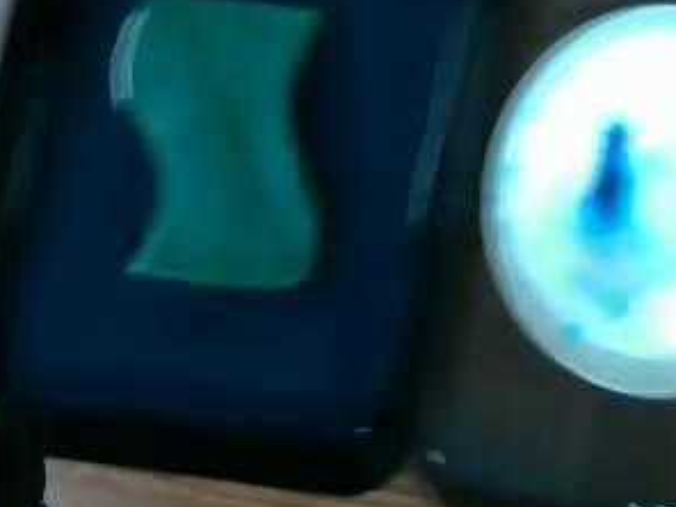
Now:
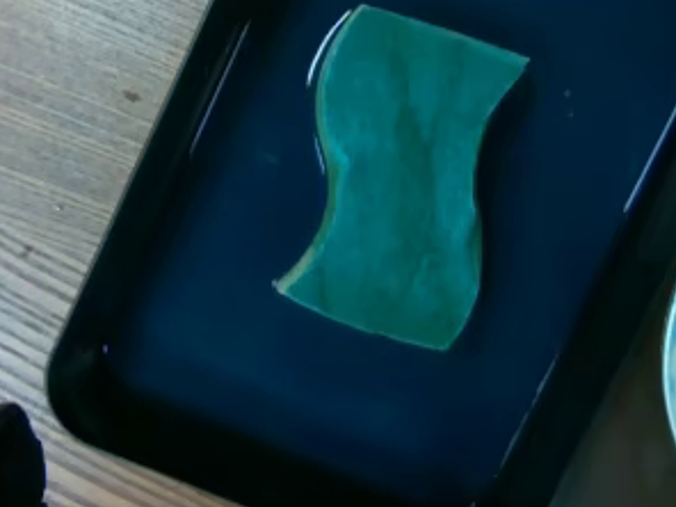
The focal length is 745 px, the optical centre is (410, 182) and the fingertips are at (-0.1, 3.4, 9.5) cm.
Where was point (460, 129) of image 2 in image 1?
[265, 87]
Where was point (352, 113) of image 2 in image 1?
[163, 94]
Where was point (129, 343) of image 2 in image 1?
[1, 357]
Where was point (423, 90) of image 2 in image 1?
[224, 59]
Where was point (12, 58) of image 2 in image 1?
out of view
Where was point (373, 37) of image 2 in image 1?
[167, 22]
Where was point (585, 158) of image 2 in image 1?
[388, 92]
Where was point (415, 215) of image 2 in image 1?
[242, 174]
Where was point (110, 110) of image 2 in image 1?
out of view
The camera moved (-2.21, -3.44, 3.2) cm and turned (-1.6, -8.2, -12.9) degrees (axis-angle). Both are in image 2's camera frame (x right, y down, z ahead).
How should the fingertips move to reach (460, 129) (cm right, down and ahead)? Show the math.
Same point in image 1: (265, 87)
Lens distortion: small
Without the rotation = (265, 87) rotated by (1.6, 8.2, 12.9) degrees = (399, 50)
Parallax in y = 50 − 129 = -79 px
Pixels from centre = 50 − 182 = -132 px
Depth = (focal length × move down − pixels from centre × move ahead) ÷ parallax = (745 × (-3.44) − (-132) × 3.2) ÷ (-79) = (-2562.8 − (-422.4)) ÷ (-79) = -2140.4 ÷ (-79) = 27.1 cm
Right of the camera = (x − centre x) × depth ÷ focal length = (460 − 410) × 27.1 ÷ 745 = 1.8 cm
Down from the camera = (y − centre y) × depth ÷ focal length = (129 − 182) × 27.1 ÷ 745 = -1.9 cm
From the fingertips = (right, down, depth) − fingertips = (1.8, -1.9, 27.1) − (-0.1, 3.4, 9.5) = (1.9, -5.3, 17.6) cm
Would the fingertips close on that exact spot? no
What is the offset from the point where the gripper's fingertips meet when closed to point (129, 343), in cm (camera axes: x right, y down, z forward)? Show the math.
Same point in image 1: (1, 357)
Lens distortion: small
Without the rotation = (1, 357) rotated by (1.6, 8.2, 12.9) degrees = (107, 247)
Parallax in y = 247 − 343 = -96 px
Pixels from centre = 247 − 182 = 65 px
Depth = (focal length × move down − pixels from centre × move ahead) ÷ parallax = (745 × (-3.44) − 65 × 3.2) ÷ (-96) = (-2562.8 − 208) ÷ (-96) = -2770.8 ÷ (-96) = 28.9 cm
Right of the camera = (x − centre x) × depth ÷ focal length = (129 − 410) × 28.9 ÷ 745 = -10.9 cm
Down from the camera = (y − centre y) × depth ÷ focal length = (343 − 182) × 28.9 ÷ 745 = 6.2 cm
From the fingertips = (right, down, depth) − fingertips = (-10.9, 6.2, 28.9) − (-0.1, 3.4, 9.5) = (-10.8, 2.8, 19.4) cm
Would the fingertips close on that exact spot? no
